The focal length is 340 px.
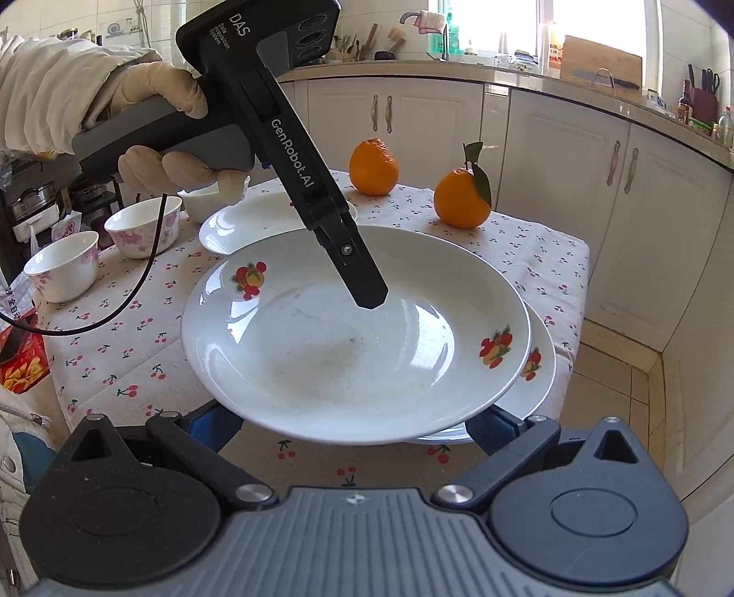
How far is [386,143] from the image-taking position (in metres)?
1.165

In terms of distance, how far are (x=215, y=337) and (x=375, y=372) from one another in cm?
7.4

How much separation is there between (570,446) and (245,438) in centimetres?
17.5

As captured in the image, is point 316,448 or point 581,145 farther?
point 581,145

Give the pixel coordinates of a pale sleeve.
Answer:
(36, 87)

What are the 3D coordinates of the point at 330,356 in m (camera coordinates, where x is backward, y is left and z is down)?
(-0.160, 0.012, 0.019)

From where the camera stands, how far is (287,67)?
18.3cm

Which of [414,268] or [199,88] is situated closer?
[199,88]

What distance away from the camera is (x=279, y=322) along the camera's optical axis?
0.568ft

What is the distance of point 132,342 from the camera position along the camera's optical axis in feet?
0.824

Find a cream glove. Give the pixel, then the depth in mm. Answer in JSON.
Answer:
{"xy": [169, 86], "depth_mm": 136}

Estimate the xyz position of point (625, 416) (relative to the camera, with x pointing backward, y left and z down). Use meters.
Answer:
(-0.787, -0.843, 0.315)

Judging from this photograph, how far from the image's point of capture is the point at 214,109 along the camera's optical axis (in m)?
0.153

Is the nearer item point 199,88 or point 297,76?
point 199,88

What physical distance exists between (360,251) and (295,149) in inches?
2.21

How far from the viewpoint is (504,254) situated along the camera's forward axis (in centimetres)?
39.2

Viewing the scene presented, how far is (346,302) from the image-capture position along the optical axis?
18.6 centimetres

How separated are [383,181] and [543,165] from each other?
0.691 metres

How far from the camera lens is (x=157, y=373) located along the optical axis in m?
0.227
